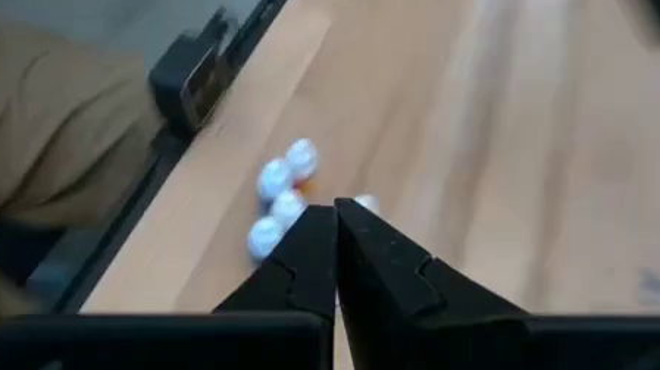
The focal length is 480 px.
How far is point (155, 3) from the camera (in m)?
1.556
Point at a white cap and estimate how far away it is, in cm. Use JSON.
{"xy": [274, 184], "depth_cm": 25.8}
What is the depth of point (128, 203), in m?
0.293
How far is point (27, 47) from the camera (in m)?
0.641
